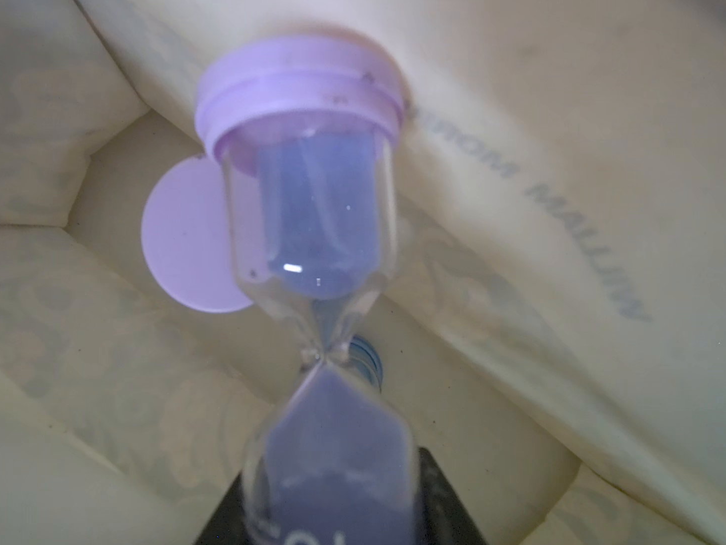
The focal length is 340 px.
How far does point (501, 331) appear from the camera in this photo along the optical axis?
0.484ft

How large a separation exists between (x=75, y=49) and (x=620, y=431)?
252 millimetres

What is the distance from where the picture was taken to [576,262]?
9.1 cm

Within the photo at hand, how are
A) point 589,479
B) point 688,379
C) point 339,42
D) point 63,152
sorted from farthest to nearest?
1. point 589,479
2. point 63,152
3. point 688,379
4. point 339,42

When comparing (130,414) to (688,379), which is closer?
(688,379)

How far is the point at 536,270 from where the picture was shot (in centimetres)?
10.4

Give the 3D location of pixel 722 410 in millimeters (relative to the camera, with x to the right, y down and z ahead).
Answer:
(90, 32, 91)

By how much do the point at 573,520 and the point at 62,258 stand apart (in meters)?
0.284

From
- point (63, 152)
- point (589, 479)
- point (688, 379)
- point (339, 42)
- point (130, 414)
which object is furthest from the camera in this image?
point (589, 479)

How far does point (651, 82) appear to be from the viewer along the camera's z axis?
0.051 meters

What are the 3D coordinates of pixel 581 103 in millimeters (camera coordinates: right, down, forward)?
(36, -26, 58)

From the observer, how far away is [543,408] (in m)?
0.176

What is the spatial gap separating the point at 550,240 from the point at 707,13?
0.053m

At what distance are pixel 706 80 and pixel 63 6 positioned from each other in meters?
0.175

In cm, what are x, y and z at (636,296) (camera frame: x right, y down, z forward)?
(6.5, 0.5, 8.6)

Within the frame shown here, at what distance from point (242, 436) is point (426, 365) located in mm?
106

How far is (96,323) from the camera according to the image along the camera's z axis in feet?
0.446

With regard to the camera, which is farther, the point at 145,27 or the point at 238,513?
the point at 145,27

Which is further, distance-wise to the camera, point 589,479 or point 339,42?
point 589,479

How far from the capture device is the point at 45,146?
0.131 metres

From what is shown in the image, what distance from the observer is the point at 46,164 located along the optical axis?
136 millimetres

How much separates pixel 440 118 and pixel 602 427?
5.62 inches

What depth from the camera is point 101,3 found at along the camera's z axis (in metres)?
0.110
